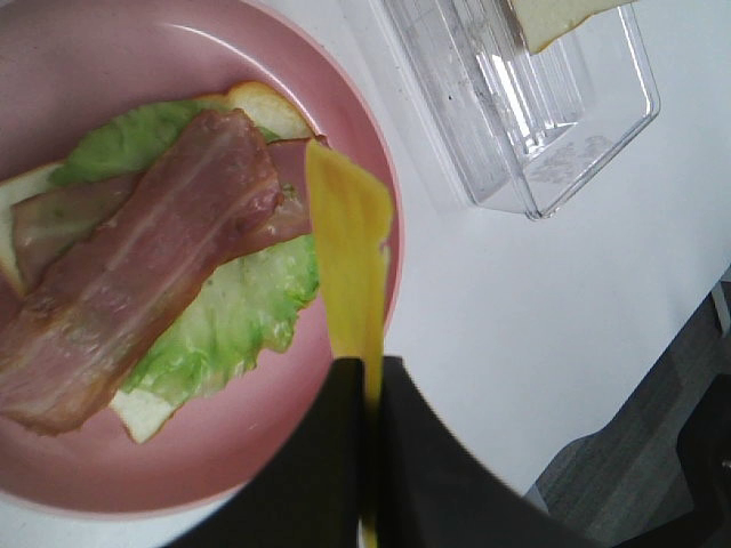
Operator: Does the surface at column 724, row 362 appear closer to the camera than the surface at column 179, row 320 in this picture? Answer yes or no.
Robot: No
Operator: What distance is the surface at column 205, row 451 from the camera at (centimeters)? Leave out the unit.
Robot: 24.4
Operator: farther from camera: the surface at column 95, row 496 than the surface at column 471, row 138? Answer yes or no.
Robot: No
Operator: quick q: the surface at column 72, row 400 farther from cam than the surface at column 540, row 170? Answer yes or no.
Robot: No
